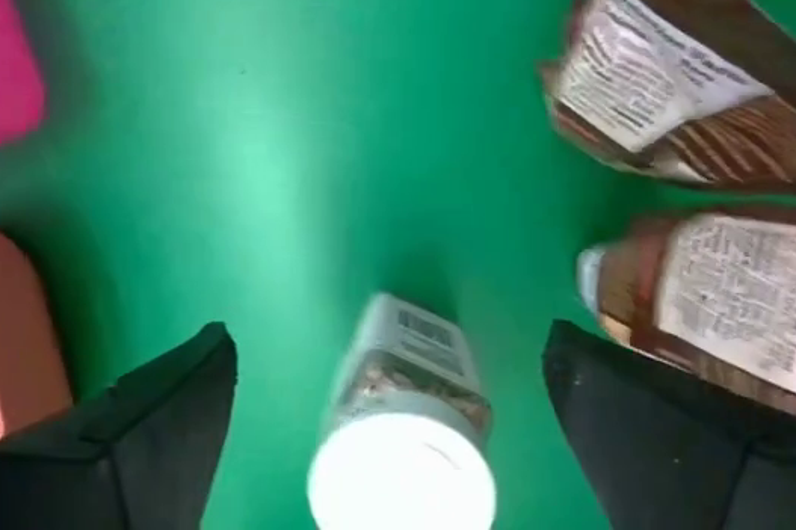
Measured against the claw, the sachets at 703,302 lies right.
The off-center distance of the jar at 402,425 from the gripper centerline is 0.004 m right.
The gripper's remaining advance to be level with the sachets at 703,302 is 0.039 m.
